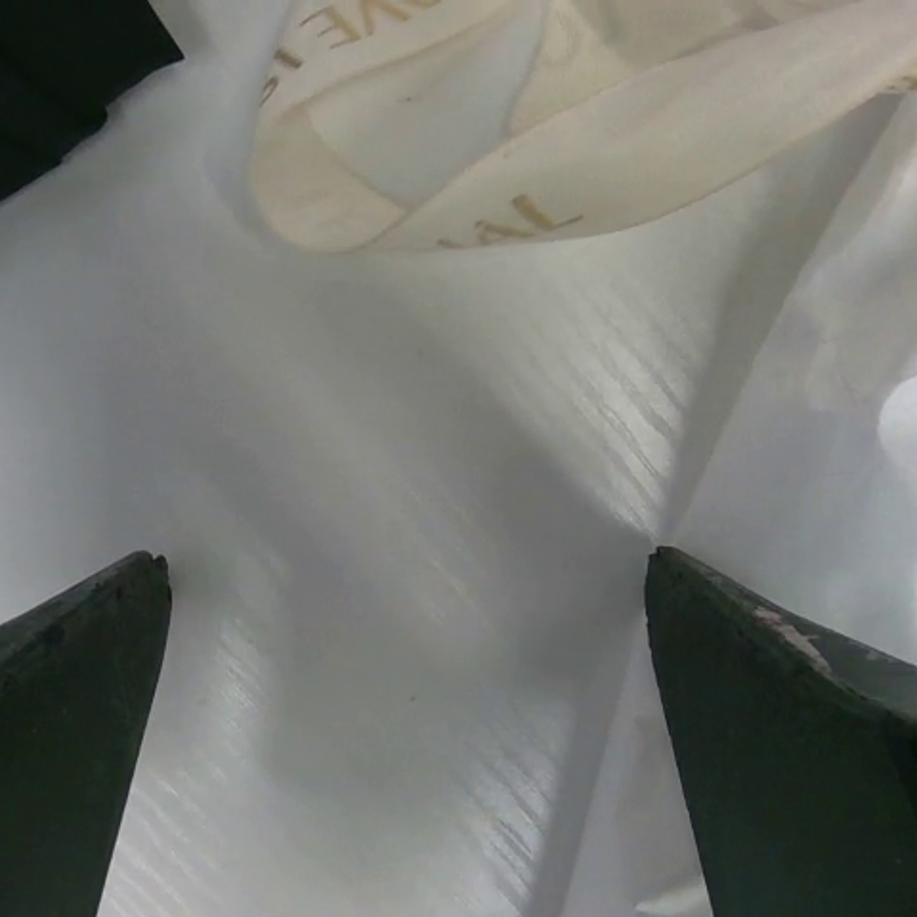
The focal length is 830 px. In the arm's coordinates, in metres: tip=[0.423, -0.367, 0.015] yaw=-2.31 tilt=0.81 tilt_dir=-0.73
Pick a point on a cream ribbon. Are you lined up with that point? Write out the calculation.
Cream ribbon: pixel (679, 86)
Where the gripper would land if lowered vertically: (403, 563)
Error right in the picture ~ 0.043 m
Error up in the picture ~ 0.077 m
Picture right, in the arm's axes = (cos(yaw), sin(yaw)) = (cos(-2.31), sin(-2.31)) = (-0.674, -0.739)
Picture up, in the arm's axes = (-sin(yaw), cos(yaw)) = (0.739, -0.674)
Move = error right * picture right + error up * picture up = 0.043 * (-0.674, -0.739) + 0.077 * (0.739, -0.674) = (0.028, -0.084) m
Target = tip + move = (0.423, -0.367) + (0.028, -0.084) = (0.451, -0.451) m
Length of the move = sqrt(0.028**2 + (-0.084)**2) = 0.089 m
Lined up (within 0.02 m)? 0.089 >= 0.02, so no
